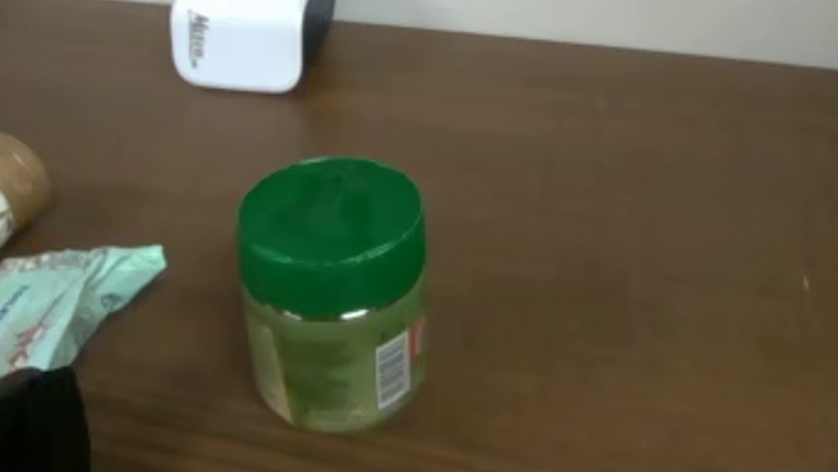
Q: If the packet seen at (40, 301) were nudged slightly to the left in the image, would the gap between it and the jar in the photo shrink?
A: No
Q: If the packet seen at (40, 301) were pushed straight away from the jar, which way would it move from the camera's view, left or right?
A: Left
